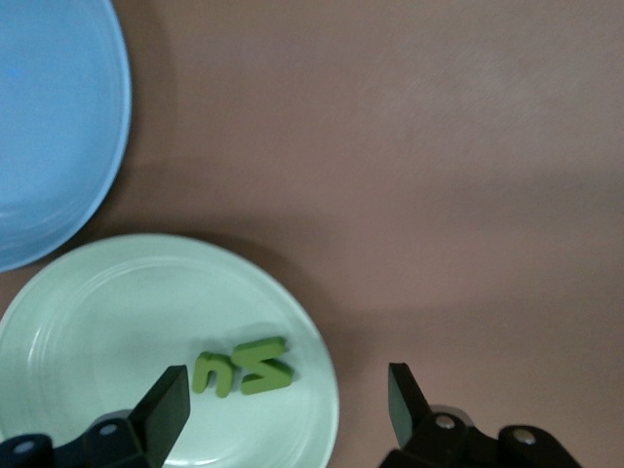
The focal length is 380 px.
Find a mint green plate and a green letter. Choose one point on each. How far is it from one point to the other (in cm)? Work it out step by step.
Mint green plate: at (127, 307), depth ≈ 22.3 cm
Green letter: at (256, 356), depth ≈ 21.9 cm
Offset across the image ≈ 8.2 cm
Depth offset = 22.3 - 21.9 = 0.4 cm
Total distance = sqrt(offset across the image^2 + depth offset^2) = sqrt(8.2^2 + 0.4^2) = 8.2 cm
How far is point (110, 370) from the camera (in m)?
0.231
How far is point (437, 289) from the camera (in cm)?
22.1
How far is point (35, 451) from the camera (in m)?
0.096
